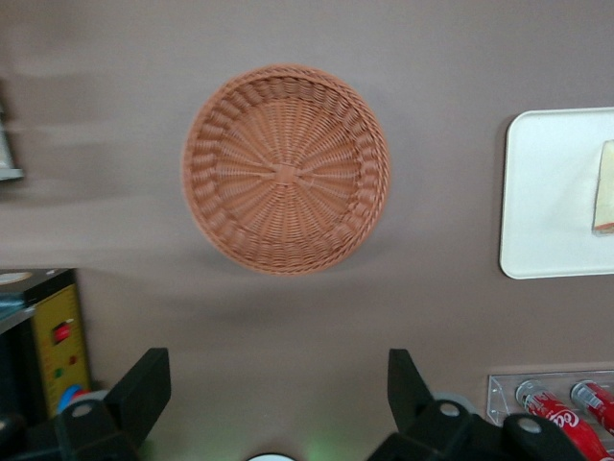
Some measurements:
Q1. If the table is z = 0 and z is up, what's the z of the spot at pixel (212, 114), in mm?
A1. 46mm.

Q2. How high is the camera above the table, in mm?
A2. 583mm.

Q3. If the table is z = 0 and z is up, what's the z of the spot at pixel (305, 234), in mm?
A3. 16mm.

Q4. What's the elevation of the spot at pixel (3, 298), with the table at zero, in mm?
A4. 112mm.

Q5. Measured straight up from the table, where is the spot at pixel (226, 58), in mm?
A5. 0mm.

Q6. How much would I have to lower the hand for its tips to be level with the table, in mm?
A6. 433mm.

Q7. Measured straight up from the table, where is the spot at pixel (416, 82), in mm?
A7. 0mm.

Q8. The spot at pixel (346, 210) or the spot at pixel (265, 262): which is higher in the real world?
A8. The spot at pixel (265, 262).

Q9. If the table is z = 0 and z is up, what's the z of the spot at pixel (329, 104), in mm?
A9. 29mm.

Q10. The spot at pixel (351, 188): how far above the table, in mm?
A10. 15mm.

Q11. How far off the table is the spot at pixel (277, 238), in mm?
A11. 16mm.

